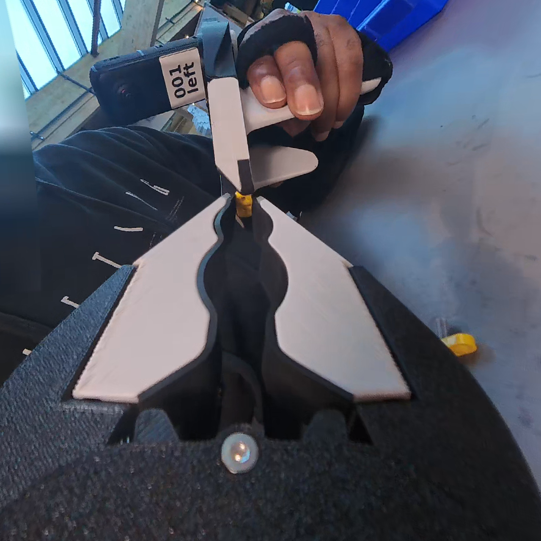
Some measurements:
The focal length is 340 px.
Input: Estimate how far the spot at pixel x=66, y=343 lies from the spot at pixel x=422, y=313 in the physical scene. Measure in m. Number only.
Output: 0.15
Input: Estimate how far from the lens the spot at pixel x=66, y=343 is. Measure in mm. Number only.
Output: 72
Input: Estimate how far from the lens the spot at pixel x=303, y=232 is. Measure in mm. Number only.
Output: 110
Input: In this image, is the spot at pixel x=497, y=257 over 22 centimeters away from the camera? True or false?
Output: False.
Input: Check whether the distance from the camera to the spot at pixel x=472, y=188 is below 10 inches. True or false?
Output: True.
